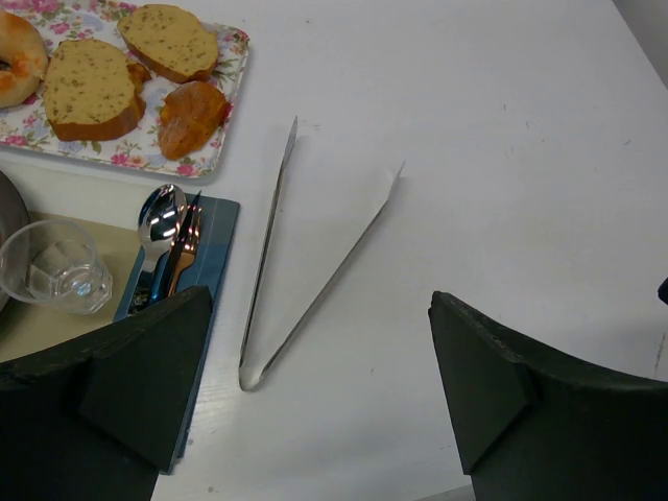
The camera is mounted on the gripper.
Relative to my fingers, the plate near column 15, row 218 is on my left.
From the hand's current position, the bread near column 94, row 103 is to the left.
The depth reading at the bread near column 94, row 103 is 39.4 centimeters.
